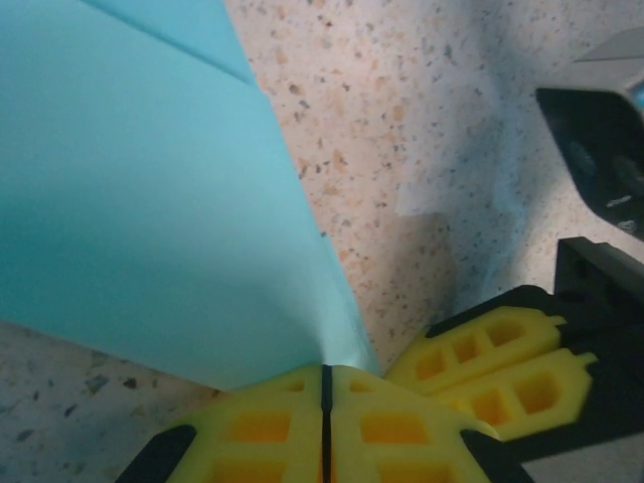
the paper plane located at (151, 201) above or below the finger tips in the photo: Above.
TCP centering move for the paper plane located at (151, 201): 2.8 centimeters to the left, 5.0 centimeters up.
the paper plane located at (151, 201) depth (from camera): 6.2 centimeters.
